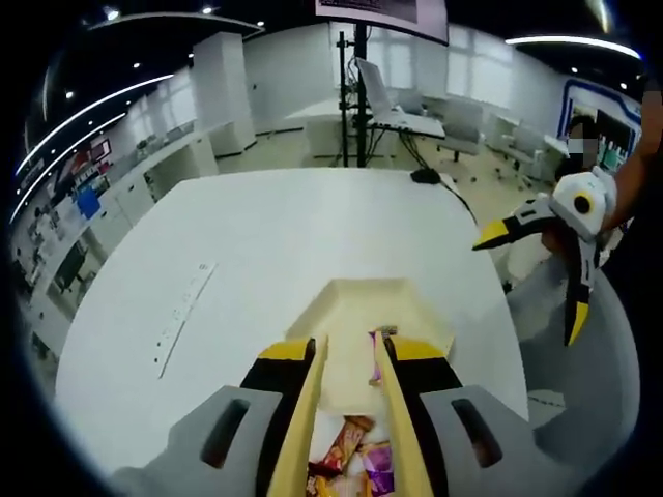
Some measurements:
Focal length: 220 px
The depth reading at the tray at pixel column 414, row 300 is 0.31m.
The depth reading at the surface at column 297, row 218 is 0.51m.
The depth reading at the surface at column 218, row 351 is 0.27m.
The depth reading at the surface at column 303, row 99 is 3.57m.
